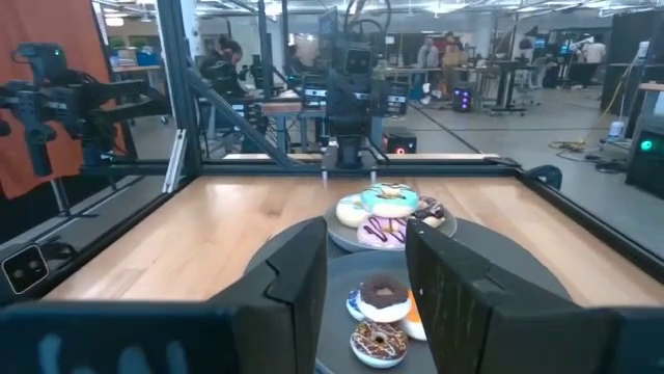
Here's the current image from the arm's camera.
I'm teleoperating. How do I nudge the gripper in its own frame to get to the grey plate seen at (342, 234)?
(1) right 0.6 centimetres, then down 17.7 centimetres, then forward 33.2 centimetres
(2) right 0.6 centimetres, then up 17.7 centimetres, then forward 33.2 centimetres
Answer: (1)
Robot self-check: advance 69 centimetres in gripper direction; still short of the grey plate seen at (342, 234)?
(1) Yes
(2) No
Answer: (2)
